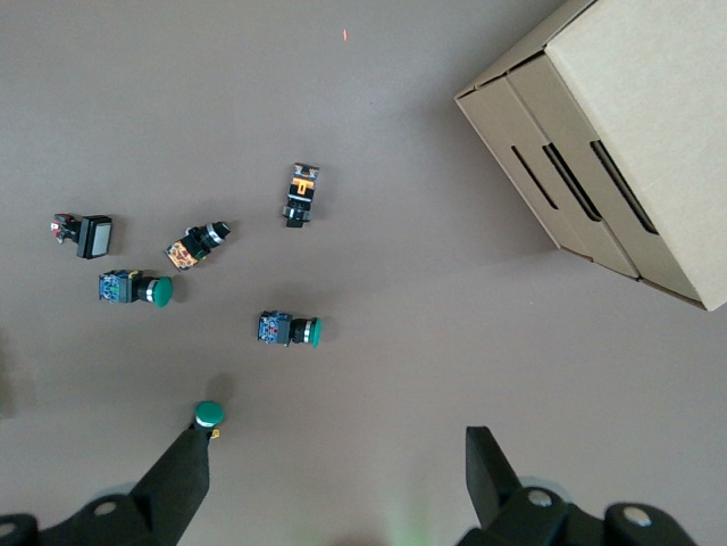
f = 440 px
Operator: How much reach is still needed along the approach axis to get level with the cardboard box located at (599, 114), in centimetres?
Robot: Something like 15.2 cm.
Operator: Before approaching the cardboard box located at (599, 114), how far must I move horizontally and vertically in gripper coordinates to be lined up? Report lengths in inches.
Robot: Shift 6.8 in right and 6.0 in up.
